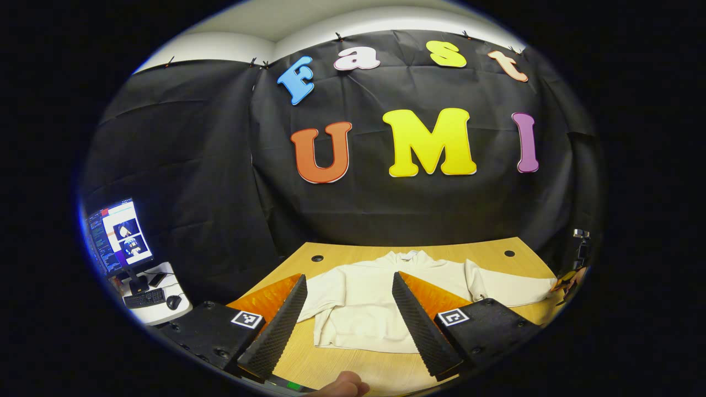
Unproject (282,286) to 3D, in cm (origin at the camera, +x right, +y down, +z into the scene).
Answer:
(-5.2, 7.1, 11.2)

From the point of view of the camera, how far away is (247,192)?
0.87 meters

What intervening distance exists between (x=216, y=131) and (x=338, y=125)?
27.75 inches

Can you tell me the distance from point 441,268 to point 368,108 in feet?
2.40

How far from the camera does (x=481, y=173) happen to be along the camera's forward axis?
20.69 inches

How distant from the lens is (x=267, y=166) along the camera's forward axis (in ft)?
2.67

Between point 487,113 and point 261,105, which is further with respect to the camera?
point 261,105

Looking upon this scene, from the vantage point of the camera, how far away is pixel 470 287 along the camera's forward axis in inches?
14.74

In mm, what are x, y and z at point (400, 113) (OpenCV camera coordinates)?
(186, -388, 573)

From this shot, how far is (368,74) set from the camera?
568 mm

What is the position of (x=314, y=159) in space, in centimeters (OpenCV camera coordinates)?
(-16.7, -22.2, 74.6)

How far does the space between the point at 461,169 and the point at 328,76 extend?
745mm

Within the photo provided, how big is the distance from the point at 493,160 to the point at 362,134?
0.54 m

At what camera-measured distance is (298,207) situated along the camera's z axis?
2.743 feet

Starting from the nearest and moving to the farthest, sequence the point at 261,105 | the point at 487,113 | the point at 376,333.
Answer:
the point at 376,333 < the point at 487,113 < the point at 261,105

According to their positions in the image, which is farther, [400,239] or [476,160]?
[400,239]

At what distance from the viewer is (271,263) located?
981mm

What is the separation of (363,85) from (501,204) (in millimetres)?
796

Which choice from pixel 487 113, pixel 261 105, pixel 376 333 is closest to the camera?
pixel 376 333

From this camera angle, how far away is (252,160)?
853mm

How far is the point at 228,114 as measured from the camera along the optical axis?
2.320 feet

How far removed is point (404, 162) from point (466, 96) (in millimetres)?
438

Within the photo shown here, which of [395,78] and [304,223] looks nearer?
[395,78]
